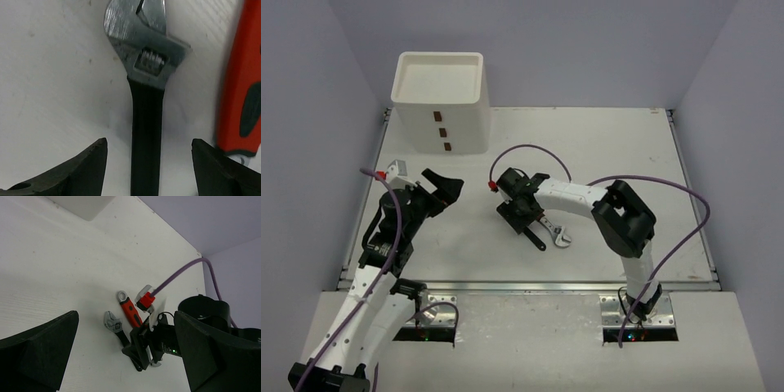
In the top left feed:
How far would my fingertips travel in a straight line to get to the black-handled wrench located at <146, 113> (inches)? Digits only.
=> 0.8
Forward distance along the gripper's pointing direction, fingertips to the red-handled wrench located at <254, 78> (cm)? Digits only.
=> 1.4
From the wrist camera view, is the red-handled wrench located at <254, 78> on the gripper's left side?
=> Nope
